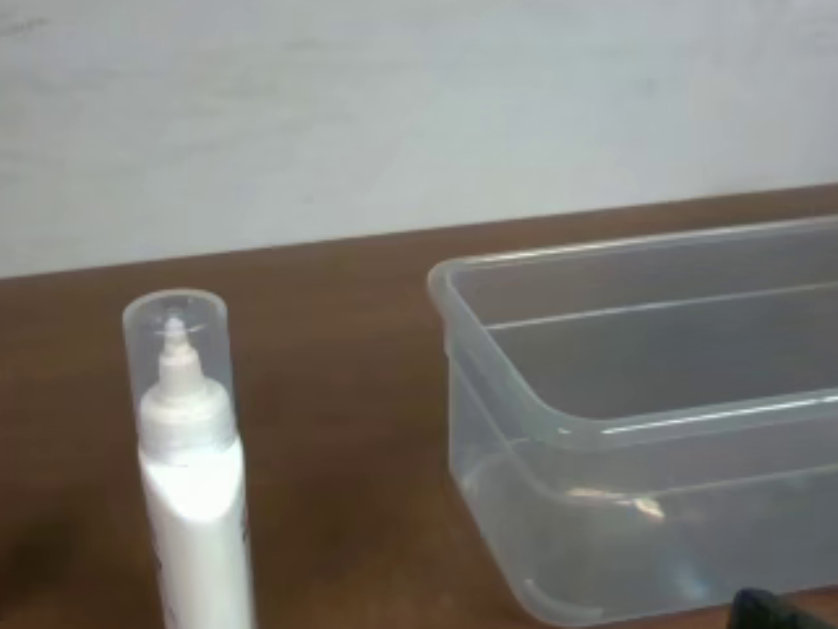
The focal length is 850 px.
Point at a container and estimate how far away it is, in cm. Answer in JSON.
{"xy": [815, 403], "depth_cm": 26.8}
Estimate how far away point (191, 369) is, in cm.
24.0
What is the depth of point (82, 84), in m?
0.561
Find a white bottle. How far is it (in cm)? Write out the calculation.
Position in the image: (189, 426)
Edge pixels: (146, 507), (245, 499)
Size in the image = sqrt((245 - 146)**2 + (507 - 499)**2) = 99 px
Actual size ~ 2.9 cm
Distance = focal length * actual size / size in the image = 850 * 2.9 / 99 = 24.9 cm
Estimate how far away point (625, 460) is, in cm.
26.7
